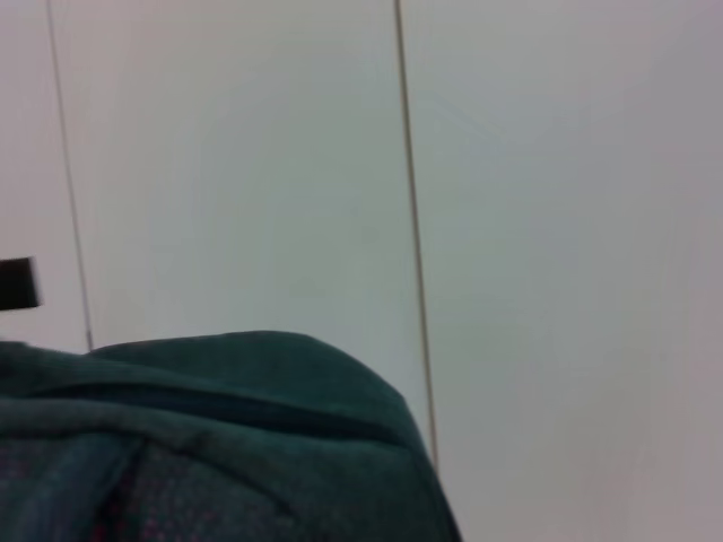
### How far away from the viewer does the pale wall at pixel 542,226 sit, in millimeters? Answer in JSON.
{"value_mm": 429}

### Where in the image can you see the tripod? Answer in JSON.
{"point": null}

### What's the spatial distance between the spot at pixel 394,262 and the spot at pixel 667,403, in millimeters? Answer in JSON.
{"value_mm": 194}

